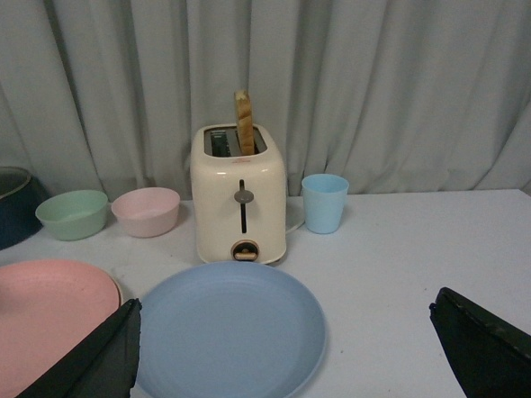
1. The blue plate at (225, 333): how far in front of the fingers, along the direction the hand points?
0.226 metres.
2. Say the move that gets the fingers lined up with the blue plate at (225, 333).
Left: 0.030 metres; down: 0.261 metres.
